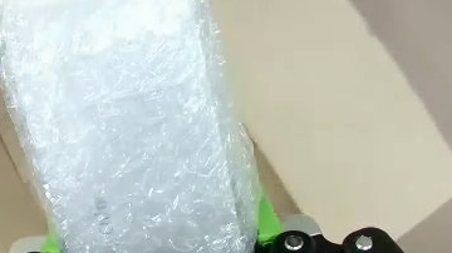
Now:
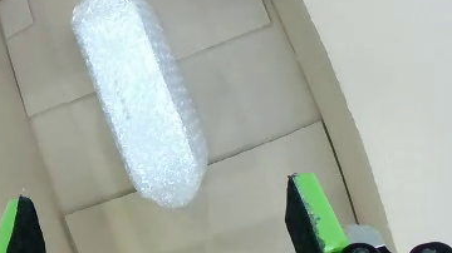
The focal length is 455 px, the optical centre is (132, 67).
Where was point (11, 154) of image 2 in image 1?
[12, 216]
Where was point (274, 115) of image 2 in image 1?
hidden
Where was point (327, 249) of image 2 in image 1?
on the gripper
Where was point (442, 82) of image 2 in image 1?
[330, 95]
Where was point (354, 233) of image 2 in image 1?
on the gripper
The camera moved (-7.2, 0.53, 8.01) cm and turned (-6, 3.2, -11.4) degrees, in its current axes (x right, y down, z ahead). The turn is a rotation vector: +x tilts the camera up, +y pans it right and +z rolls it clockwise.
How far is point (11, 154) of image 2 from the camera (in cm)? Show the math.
Match in image 1: (12, 216)
Lens distortion: too large to triangulate
Estimated depth: about 36.8 cm
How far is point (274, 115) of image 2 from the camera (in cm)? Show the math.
Match in image 1: hidden, so can't triangulate
Estimated depth: about 36.6 cm
